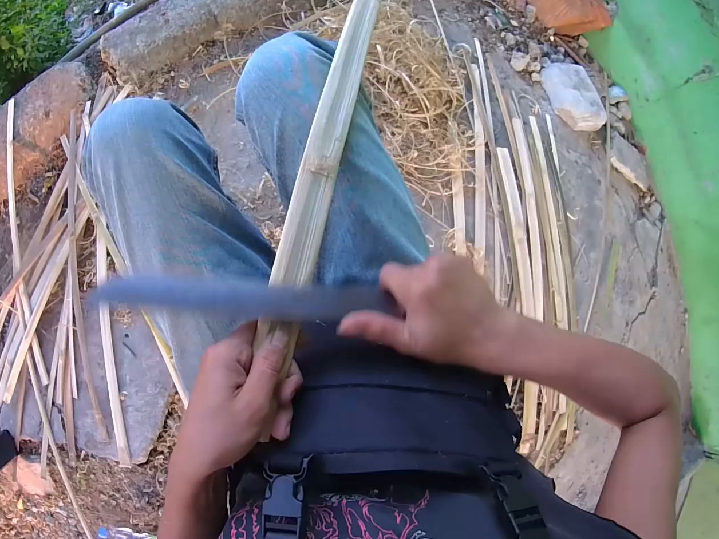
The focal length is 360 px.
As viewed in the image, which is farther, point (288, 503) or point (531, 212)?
point (531, 212)

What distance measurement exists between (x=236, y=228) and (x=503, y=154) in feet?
2.569

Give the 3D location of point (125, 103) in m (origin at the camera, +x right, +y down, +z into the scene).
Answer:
(-0.228, -0.174, 0.272)

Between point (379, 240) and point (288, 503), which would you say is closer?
point (288, 503)

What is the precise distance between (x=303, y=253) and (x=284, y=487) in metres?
0.177

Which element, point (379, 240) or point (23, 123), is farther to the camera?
point (23, 123)

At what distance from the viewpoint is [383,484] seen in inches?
10.03

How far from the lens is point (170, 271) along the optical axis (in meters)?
0.304

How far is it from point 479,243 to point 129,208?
74.5cm

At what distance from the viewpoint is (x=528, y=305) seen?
80.3 cm

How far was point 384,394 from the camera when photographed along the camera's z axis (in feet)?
0.849

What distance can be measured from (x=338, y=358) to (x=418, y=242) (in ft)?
0.476

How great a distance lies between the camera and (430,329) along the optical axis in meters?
0.267

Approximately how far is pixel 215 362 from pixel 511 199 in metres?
0.835

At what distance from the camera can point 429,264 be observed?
27.2cm

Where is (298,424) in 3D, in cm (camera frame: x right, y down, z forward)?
(-4.3, 11.7, 24.6)

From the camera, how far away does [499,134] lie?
91.9 cm

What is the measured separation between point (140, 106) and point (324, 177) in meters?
0.202

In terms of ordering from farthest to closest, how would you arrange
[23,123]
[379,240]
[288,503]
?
[23,123], [379,240], [288,503]

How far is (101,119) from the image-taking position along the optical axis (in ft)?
0.876

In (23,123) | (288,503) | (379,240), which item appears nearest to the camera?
(288,503)

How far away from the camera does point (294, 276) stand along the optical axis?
0.880 feet

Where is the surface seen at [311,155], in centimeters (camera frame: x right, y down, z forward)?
(-3.8, -9.6, 28.7)
